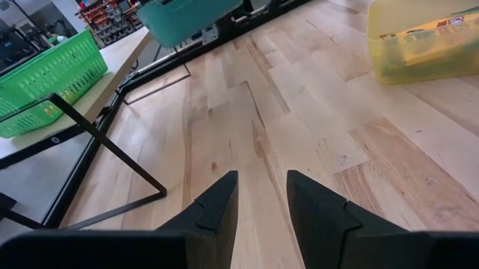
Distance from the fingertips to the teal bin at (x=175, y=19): 29.8 centimeters.
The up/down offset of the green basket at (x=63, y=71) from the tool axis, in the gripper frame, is 3.2 centimeters up.
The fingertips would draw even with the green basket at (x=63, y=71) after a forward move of 19.5 centimeters.
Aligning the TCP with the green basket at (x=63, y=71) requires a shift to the left.
